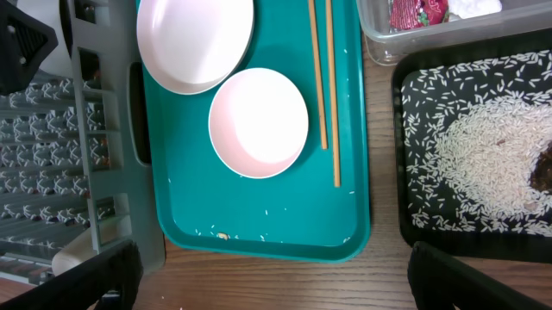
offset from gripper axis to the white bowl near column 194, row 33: 109 mm to the left and 63 mm up
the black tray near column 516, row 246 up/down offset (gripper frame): 116 mm down
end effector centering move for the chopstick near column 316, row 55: 47 mm to the right and 41 mm up
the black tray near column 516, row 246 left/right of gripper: right
